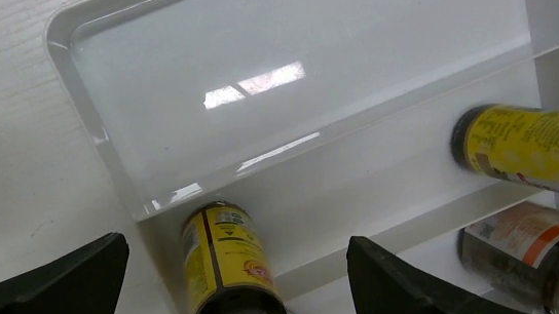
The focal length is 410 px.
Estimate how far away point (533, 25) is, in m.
0.242
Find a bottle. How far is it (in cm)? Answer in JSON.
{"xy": [534, 148], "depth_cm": 19.6}
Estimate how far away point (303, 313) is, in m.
0.274
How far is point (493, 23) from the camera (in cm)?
24.1
